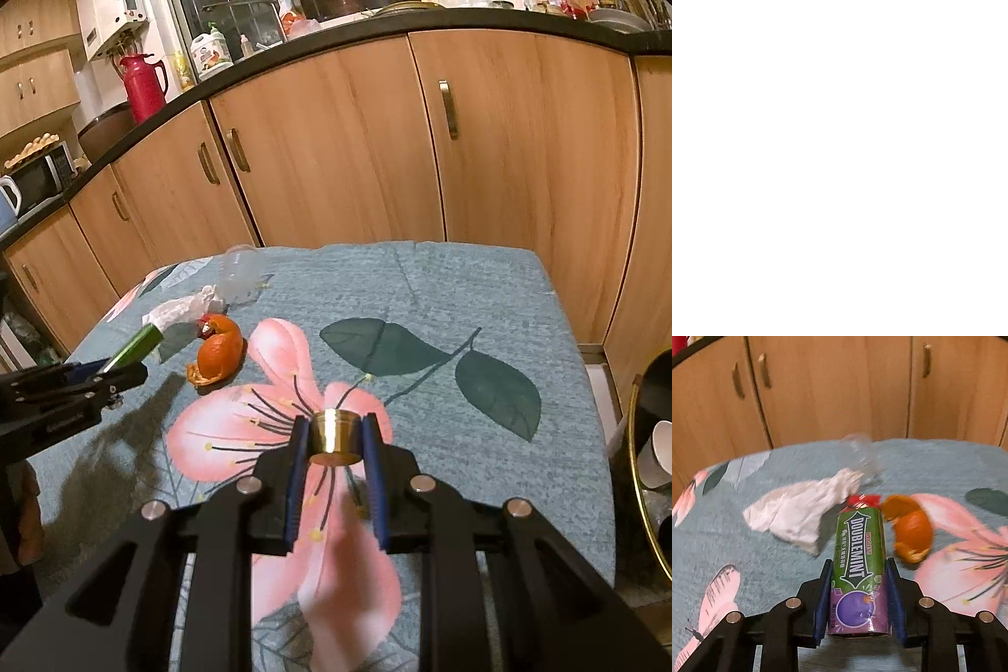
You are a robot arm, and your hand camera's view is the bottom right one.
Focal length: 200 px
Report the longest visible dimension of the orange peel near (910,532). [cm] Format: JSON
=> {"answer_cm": 6.3}
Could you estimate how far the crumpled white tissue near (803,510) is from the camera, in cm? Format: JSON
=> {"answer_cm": 18.3}
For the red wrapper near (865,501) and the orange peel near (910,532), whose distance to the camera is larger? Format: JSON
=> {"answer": "red wrapper"}
